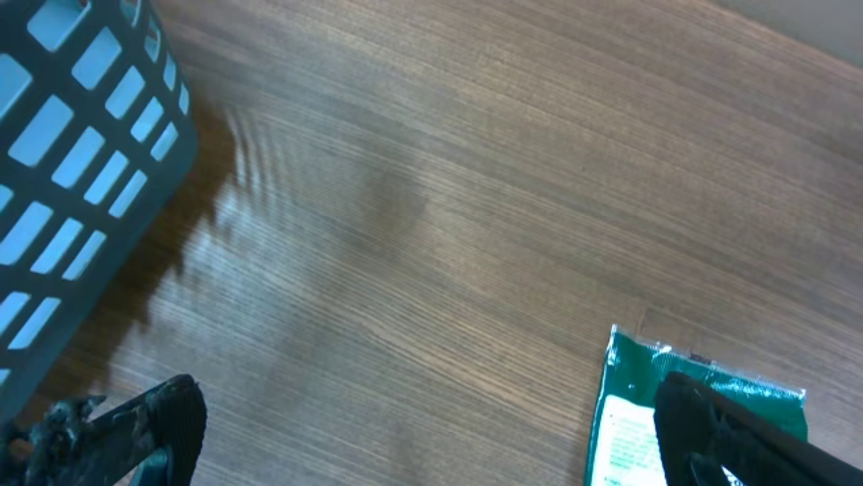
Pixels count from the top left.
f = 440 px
Input: From the camera's view, does the green packet seen at (625, 463) add to the count of things on the gripper's left side?
1: no 2: yes
Output: 1
Input: Which way should a virtual pan shift the view, left or right, so that the basket seen at (97, 130) drifts toward the edge?
1: left 2: right
Output: 2
